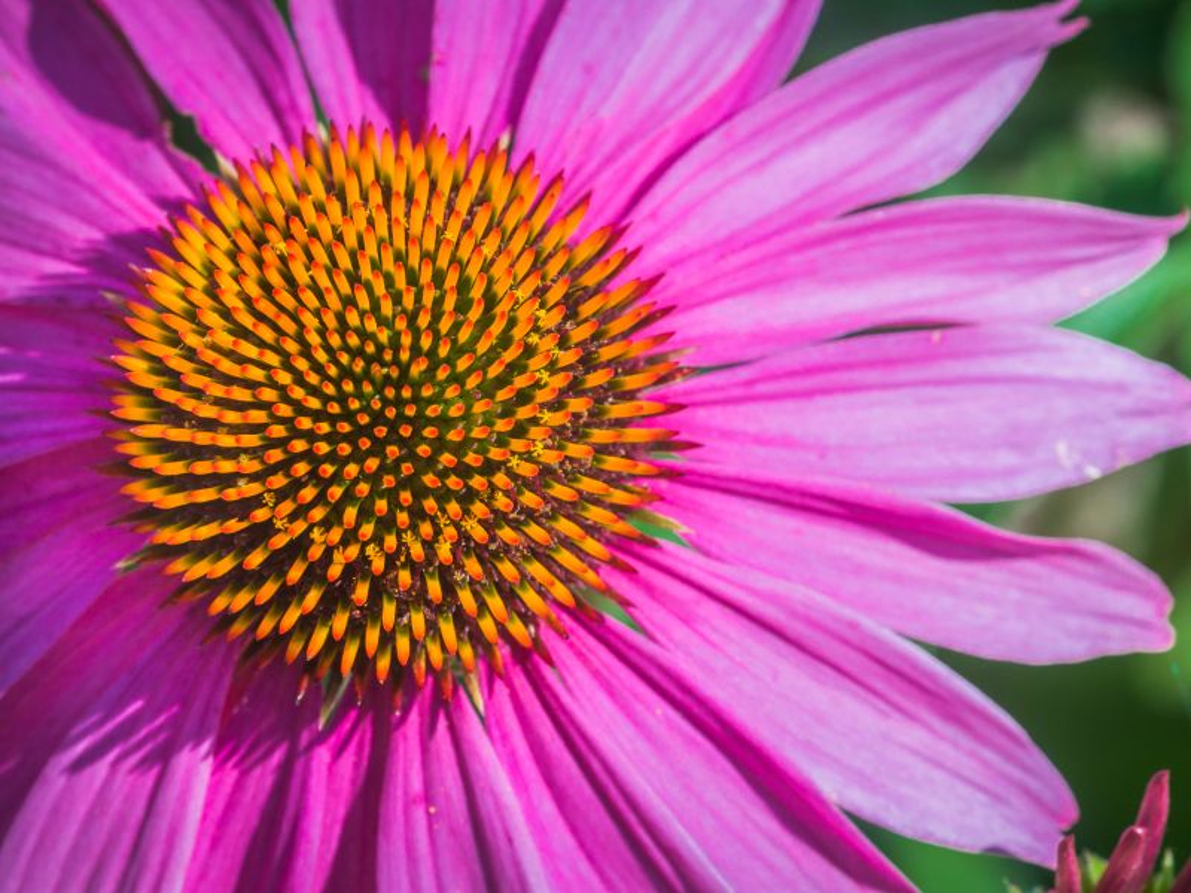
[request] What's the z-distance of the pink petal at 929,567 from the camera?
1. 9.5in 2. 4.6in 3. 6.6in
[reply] 2.
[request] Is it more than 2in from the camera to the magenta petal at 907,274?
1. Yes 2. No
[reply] 1.
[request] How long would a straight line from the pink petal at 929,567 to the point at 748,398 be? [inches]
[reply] 0.6in.
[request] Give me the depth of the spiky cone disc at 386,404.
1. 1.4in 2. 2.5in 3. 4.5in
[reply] 3.
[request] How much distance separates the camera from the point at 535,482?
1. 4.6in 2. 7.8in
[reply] 1.
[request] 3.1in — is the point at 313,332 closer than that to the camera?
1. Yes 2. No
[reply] 2.
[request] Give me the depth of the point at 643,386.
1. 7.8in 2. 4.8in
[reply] 2.
